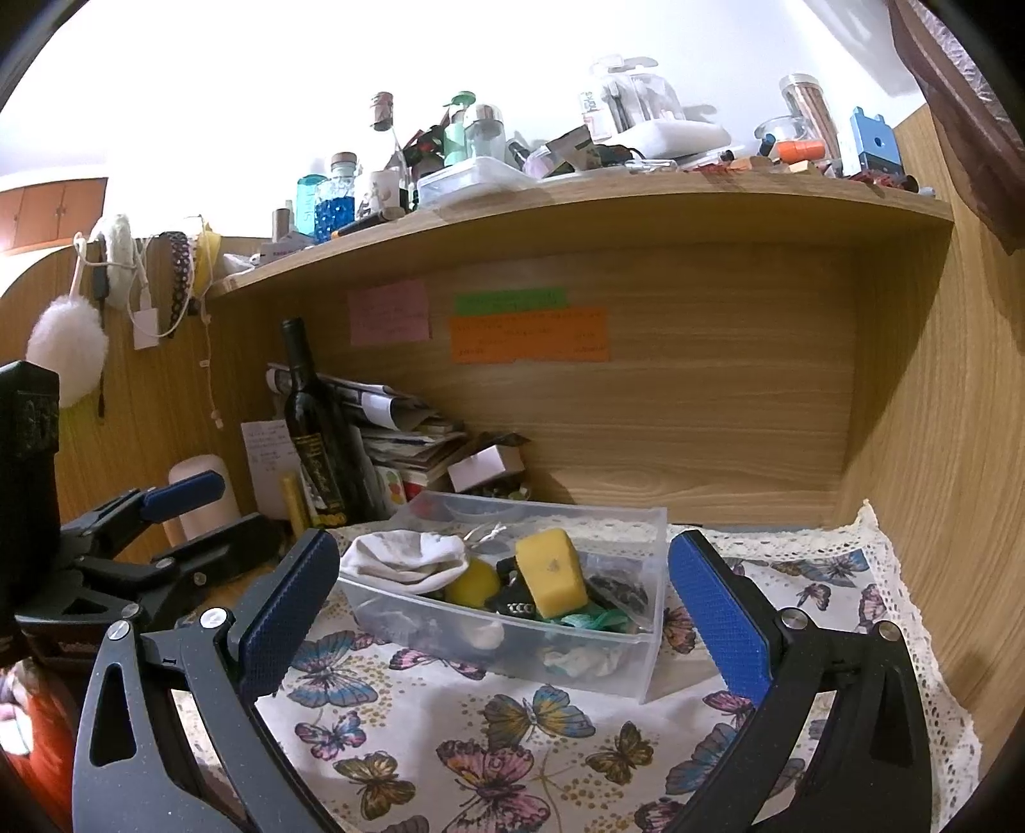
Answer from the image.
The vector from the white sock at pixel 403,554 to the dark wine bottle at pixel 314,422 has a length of 8 in.
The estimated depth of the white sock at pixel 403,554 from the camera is 12 in.
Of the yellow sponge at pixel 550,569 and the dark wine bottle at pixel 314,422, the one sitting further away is the dark wine bottle.
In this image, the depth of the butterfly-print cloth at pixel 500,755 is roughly 7 in.
